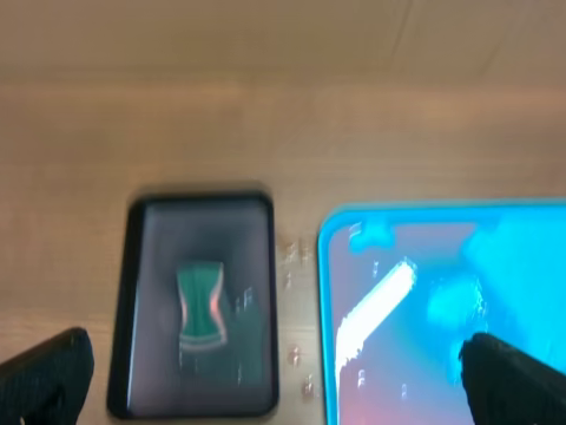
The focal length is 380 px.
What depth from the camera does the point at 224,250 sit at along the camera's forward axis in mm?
505

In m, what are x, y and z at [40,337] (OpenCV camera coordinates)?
(-0.300, 0.154, 0.466)

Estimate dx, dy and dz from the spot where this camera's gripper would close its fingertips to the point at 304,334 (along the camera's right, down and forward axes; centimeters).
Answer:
(2.8, 11.5, 37.1)

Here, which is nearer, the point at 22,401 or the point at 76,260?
the point at 22,401

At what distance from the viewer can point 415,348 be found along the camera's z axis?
0.457 meters

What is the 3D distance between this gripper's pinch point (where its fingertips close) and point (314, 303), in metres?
0.395

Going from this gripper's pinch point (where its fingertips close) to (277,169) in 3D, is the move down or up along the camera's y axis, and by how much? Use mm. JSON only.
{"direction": "up", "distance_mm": 96}

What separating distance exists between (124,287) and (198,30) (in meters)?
0.363

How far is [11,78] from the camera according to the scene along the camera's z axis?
61.8 cm

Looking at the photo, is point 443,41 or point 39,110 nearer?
point 443,41

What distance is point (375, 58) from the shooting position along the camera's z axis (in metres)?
0.570

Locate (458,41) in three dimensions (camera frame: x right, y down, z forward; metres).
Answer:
(0.246, -0.240, 0.538)

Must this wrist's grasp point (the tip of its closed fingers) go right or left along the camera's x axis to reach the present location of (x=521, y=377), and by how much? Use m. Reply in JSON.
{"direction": "right", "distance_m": 0.048}

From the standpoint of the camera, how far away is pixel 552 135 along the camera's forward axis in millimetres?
568

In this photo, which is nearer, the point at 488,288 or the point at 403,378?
the point at 403,378

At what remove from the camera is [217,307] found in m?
0.472

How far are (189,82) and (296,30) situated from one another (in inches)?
7.58

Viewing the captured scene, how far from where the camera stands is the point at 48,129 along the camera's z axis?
0.580 m

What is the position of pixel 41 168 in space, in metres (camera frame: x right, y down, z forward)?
(-0.354, -0.065, 0.555)

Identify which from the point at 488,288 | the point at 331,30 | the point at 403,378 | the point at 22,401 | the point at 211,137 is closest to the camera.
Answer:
the point at 22,401

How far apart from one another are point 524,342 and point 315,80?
18.18 inches

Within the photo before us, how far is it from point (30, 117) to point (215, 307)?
16.76 inches

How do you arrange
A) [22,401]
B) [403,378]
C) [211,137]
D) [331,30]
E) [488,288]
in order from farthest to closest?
[211,137] > [331,30] > [488,288] > [403,378] > [22,401]

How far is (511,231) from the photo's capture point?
51.0 centimetres

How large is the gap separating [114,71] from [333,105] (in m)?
0.354

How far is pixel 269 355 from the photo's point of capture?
0.456 meters

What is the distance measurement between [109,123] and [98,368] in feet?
1.155
